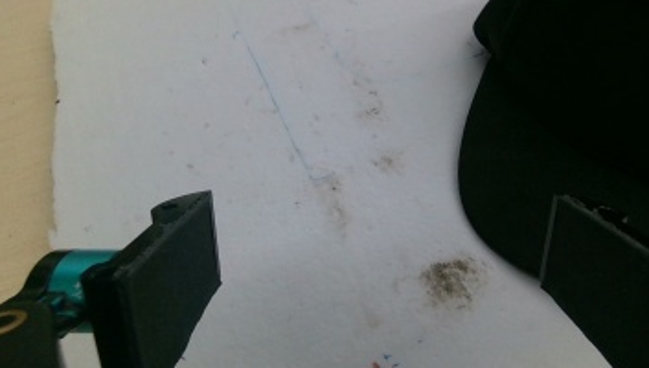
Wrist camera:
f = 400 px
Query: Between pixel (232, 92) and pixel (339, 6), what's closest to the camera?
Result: Pixel (232, 92)
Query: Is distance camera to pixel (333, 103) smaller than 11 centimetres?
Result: No
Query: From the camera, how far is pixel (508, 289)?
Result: 18.2 centimetres
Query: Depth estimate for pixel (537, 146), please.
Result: 21.7 centimetres
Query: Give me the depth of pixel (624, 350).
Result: 7.1 centimetres
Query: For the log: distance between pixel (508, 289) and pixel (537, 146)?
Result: 8.5 centimetres
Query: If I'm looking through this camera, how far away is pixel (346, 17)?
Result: 30.7 centimetres
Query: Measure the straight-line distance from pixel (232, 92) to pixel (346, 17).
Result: 11.0 centimetres
